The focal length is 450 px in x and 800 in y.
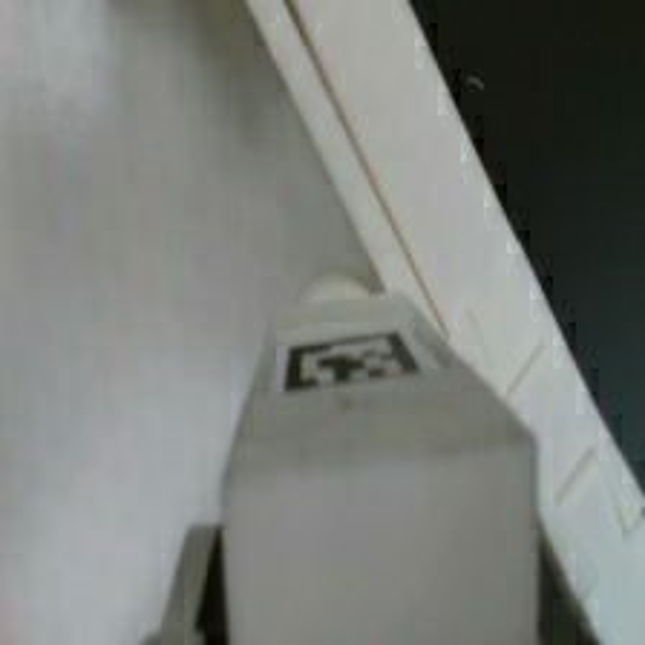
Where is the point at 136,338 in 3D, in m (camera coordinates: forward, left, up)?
(0.137, 0.057, -0.004)

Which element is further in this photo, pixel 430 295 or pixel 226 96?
pixel 226 96

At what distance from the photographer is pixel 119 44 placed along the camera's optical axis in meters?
0.132

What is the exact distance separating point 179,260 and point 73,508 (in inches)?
2.18

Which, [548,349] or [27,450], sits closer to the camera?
[548,349]

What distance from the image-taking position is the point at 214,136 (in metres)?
0.133

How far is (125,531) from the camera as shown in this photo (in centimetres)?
14.2

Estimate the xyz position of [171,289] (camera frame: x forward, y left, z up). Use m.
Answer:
(0.136, 0.047, 0.005)

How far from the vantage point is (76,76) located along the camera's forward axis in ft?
0.434

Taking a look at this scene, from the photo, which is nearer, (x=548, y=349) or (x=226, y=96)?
(x=548, y=349)

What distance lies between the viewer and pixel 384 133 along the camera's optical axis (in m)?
0.108

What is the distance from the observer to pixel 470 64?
133 millimetres

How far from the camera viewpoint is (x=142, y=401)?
0.455 feet

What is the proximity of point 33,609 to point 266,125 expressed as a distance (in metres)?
0.113

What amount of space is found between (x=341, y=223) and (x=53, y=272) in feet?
0.283

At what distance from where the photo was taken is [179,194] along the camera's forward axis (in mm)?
134

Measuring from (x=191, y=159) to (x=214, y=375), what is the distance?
3.7 cm

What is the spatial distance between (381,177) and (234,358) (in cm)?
5.6

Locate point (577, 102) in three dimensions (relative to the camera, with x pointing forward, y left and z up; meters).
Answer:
(0.134, -0.073, 0.035)

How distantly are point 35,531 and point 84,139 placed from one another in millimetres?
70

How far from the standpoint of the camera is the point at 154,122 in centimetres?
13.3
